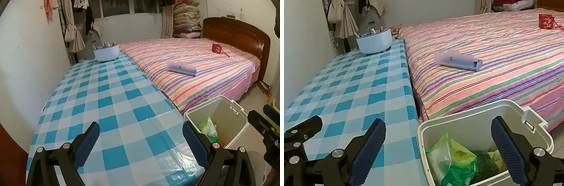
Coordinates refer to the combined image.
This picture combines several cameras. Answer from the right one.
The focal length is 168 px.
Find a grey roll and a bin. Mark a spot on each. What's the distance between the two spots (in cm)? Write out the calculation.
Grey roll: pixel (457, 60), depth: about 51.4 cm
Bin: pixel (474, 116), depth: about 34.9 cm
Gap across the image: about 13.5 cm
Depth gap = 51.4 - 34.9 = 16.5 cm
Distance = sqrt(gap across the image^2 + depth gap^2) = sqrt(13.5^2 + 16.5^2) = 21.3 cm
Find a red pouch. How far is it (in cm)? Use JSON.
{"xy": [547, 22], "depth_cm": 87.9}
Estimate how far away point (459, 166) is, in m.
0.245
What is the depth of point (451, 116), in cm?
34.2
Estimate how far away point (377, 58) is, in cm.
81.6
